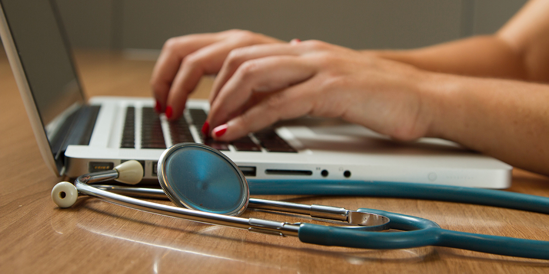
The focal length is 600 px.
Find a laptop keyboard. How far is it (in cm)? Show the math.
Pixel: (186, 136)
Opposite edges: (125, 126), (294, 149)
Span in pixels = sqrt((294 - 125)**2 + (149 - 126)**2) = 171 px
Physical span ~ 10.7 cm
Distance = focal length * physical span / span in pixels = 600 * 10.7 / 171 = 37.5 cm
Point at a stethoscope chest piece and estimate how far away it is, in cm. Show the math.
Pixel: (202, 180)
Opposite edges: (159, 159), (247, 201)
Span in pixels = sqrt((247 - 159)**2 + (201 - 159)**2) = 98 px
Physical span ~ 4.2 cm
Distance = focal length * physical span / span in pixels = 600 * 4.2 / 98 = 25.7 cm
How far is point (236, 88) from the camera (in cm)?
37.4
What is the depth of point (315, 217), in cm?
26.3
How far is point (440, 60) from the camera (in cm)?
53.6
